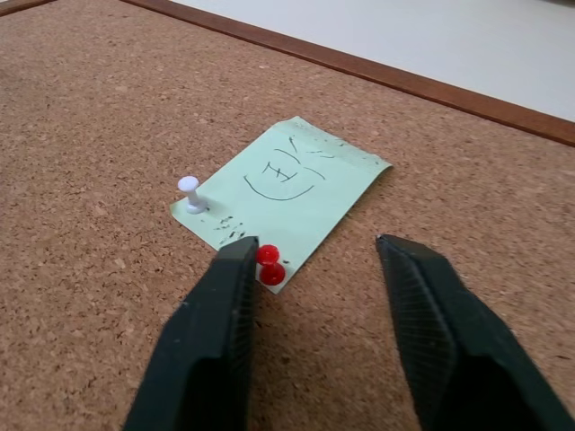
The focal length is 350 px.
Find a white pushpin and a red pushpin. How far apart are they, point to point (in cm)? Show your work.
White pushpin: pixel (189, 184), depth ≈ 11.4 cm
Red pushpin: pixel (272, 274), depth ≈ 10.3 cm
Gap in the image plane ≈ 3.9 cm
Depth gap = 11.4 - 10.3 = 1.1 cm
Total distance = √(gap in the image plane² + depth gap²) = √(3.9² + 1.1²) = 4.1 cm
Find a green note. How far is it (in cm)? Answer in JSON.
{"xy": [284, 192], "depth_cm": 12.8}
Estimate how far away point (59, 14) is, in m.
0.237
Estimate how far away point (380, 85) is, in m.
0.182
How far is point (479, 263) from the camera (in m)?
0.110
